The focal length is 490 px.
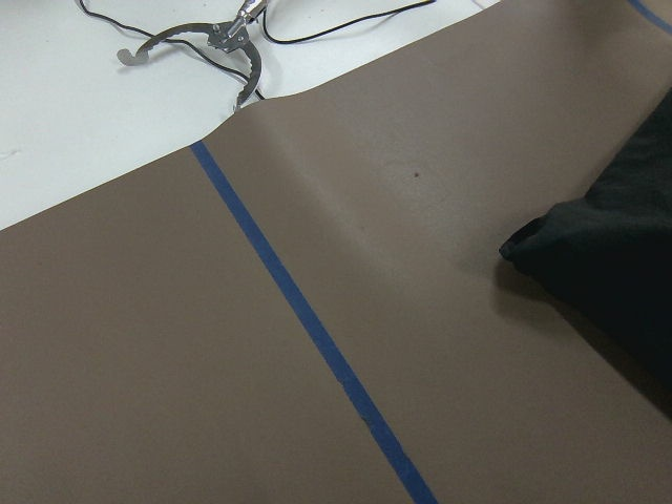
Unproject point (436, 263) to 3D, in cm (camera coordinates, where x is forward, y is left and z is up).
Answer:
(31.2, -6.4, -0.5)

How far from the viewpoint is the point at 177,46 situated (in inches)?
23.03

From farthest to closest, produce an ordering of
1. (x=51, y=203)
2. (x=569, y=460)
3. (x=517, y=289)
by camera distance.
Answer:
1. (x=51, y=203)
2. (x=517, y=289)
3. (x=569, y=460)

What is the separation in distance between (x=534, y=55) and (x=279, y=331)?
311mm

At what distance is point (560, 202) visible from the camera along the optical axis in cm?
33.2

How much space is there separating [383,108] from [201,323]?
8.40 inches

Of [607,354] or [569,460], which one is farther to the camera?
[607,354]

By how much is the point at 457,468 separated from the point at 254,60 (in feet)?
1.510

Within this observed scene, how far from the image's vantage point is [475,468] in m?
0.251

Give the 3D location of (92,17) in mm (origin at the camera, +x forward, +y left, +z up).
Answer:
(620, 310, 303)

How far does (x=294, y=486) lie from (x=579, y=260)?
0.207 meters

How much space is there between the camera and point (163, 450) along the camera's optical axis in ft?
0.858

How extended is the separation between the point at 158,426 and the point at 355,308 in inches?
5.09

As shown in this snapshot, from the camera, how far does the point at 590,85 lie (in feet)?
1.263

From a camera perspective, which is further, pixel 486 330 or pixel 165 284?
pixel 165 284

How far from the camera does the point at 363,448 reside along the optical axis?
0.846 ft

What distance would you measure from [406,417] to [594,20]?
38.2cm

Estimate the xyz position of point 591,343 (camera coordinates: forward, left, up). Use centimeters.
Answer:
(28.3, -14.8, -5.2)

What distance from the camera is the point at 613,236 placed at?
29.2cm

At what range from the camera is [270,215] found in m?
0.334

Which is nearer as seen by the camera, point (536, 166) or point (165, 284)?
point (165, 284)

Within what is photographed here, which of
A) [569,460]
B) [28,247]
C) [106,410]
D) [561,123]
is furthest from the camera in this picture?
[561,123]

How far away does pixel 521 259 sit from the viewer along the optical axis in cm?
30.2
